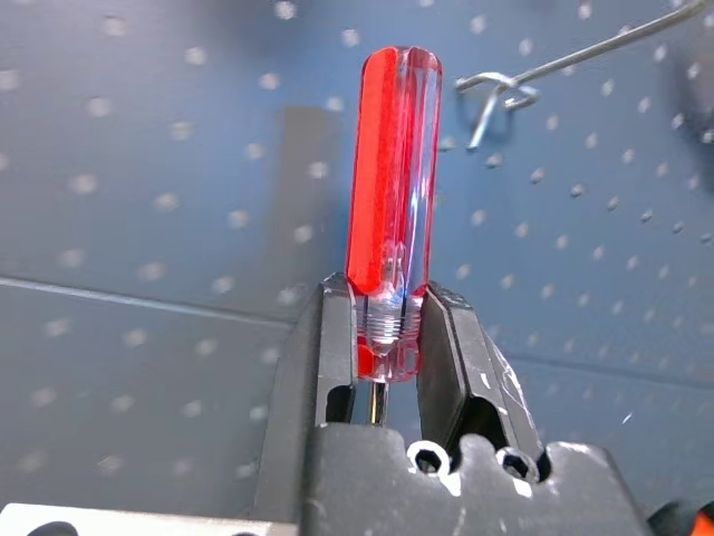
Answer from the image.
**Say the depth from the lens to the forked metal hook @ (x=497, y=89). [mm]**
I'd estimate 185 millimeters.

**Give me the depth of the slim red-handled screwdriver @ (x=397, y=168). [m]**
Somewhere near 0.113 meters.

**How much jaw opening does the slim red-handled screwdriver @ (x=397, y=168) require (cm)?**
2.2 centimeters or so.

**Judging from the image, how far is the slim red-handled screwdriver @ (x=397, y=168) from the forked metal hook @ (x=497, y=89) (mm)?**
Estimated: 102 millimeters.

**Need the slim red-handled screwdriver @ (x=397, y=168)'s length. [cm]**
around 8.7 centimeters

